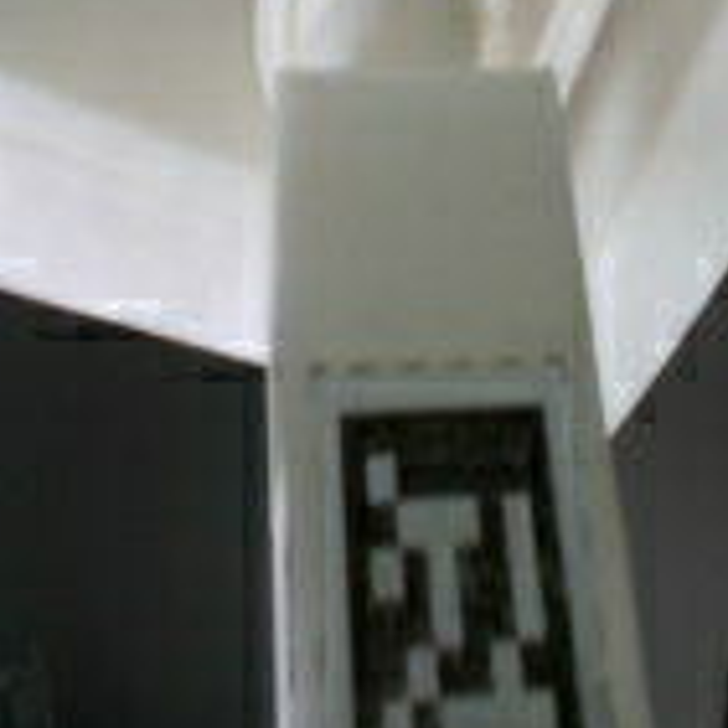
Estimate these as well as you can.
> Distance from camera to the spot at pixel (x=720, y=265) minus distance to the spot at pixel (x=513, y=425): what is it?
47 mm
> Report the depth difference of the spot at pixel (x=157, y=214) with respect to the spot at pixel (x=472, y=172).
36 mm
> Between the spot at pixel (x=616, y=529) and the spot at pixel (x=555, y=2), which is nearer the lens?
the spot at pixel (x=616, y=529)
> Need depth of the spot at pixel (x=622, y=678) from the camera.
74 mm
> Say how far the spot at pixel (x=616, y=529) is from the spot at pixel (x=720, y=265).
60 mm
